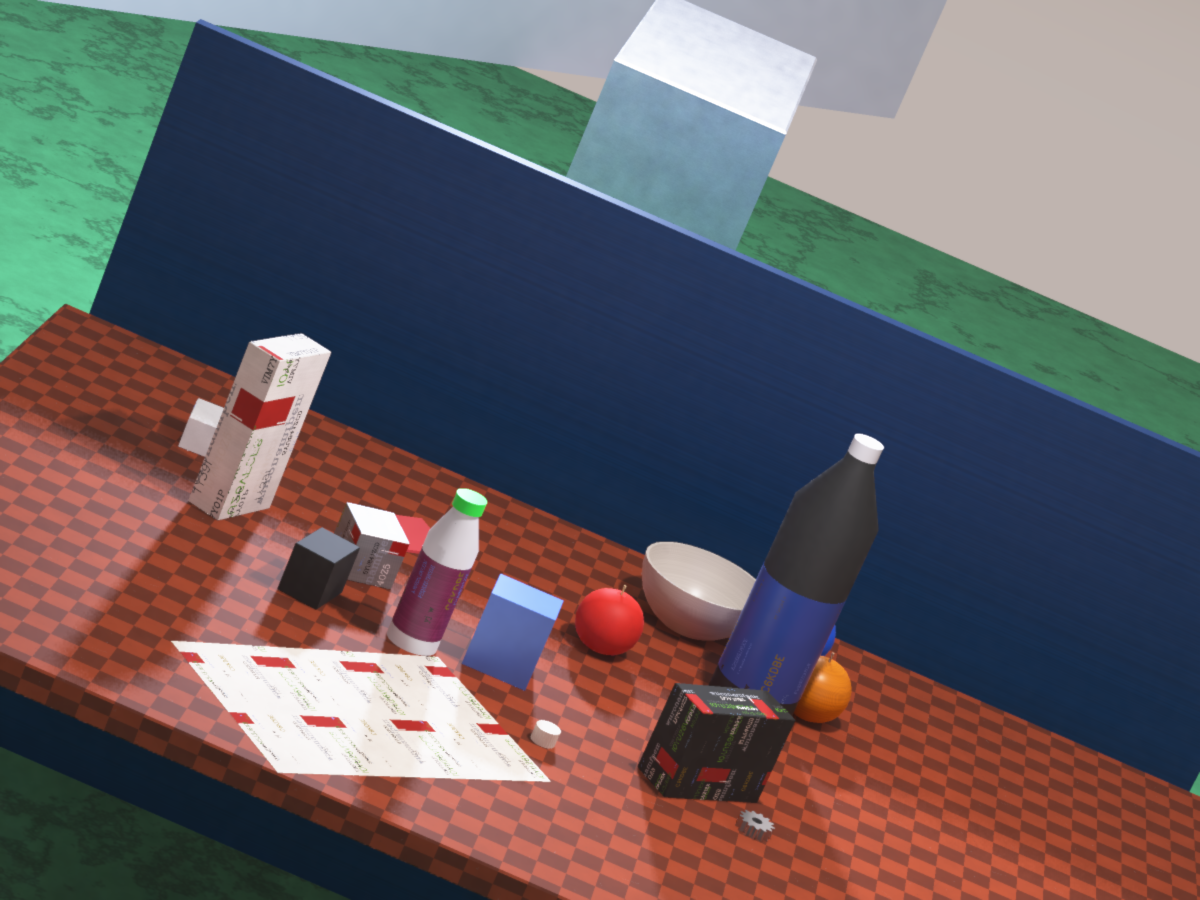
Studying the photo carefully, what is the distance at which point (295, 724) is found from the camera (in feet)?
9.922

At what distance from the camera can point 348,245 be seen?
12.735 feet

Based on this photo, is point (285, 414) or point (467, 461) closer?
point (285, 414)

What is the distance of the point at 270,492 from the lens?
3.411 meters

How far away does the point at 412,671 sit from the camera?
3215 mm

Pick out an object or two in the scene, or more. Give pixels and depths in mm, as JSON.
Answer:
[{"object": "box", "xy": [259, 426], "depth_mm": 3324}]

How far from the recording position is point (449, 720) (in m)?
3.151

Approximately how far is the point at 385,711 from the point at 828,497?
0.495 meters

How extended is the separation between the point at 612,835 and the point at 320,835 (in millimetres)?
1103

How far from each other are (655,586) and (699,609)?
0.053 m

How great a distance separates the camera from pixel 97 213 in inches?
233.86

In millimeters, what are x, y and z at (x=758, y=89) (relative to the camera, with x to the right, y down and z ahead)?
(260, -592, 5678)

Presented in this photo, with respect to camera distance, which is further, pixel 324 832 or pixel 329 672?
pixel 324 832

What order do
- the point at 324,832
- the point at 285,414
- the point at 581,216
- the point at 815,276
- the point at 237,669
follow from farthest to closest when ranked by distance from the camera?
the point at 815,276, the point at 324,832, the point at 581,216, the point at 285,414, the point at 237,669

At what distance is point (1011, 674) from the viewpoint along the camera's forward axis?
392.5cm

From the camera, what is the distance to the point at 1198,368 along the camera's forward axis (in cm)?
783.2

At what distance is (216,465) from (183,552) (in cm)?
12.2

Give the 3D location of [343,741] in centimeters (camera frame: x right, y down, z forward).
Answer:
(-22.5, 25.6, 303.0)
